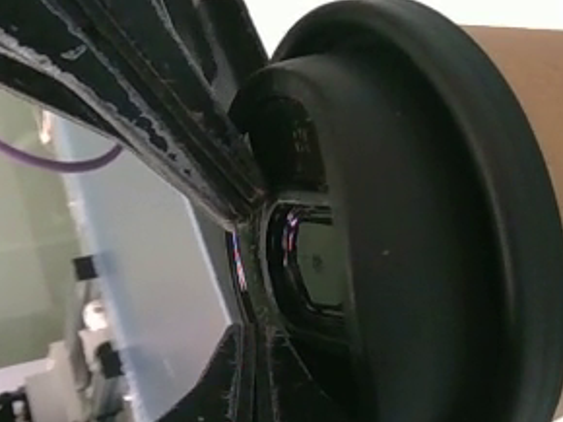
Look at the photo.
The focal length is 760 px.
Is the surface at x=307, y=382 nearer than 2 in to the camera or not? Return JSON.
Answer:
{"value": false}
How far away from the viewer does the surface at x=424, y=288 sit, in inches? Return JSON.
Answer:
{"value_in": 4.3}
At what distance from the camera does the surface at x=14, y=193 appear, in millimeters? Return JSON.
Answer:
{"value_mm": 2098}
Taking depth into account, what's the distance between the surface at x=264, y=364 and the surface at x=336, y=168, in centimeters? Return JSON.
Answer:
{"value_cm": 3.2}
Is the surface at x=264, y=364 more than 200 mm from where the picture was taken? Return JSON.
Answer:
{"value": false}
